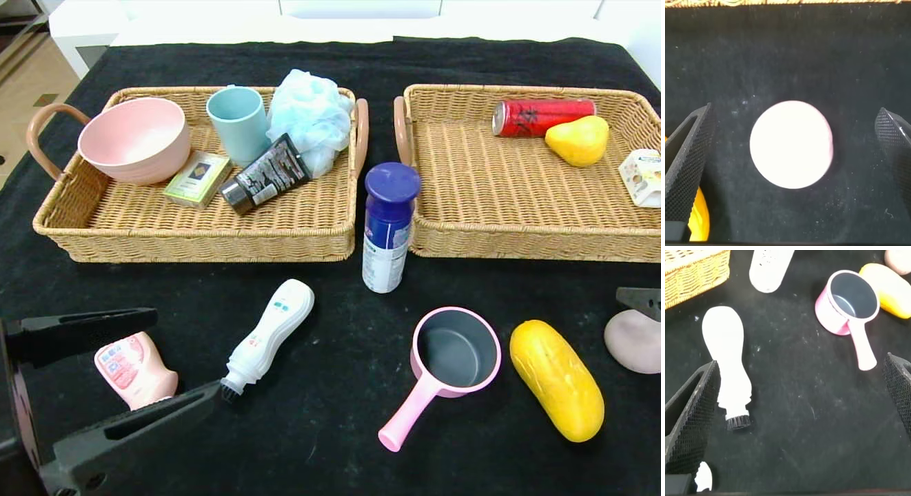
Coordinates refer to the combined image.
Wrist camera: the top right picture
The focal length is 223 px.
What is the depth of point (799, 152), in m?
0.159
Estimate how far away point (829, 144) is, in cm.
16.4
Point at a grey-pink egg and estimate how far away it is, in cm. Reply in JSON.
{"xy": [791, 144], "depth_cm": 15.9}
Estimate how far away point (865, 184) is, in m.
0.202
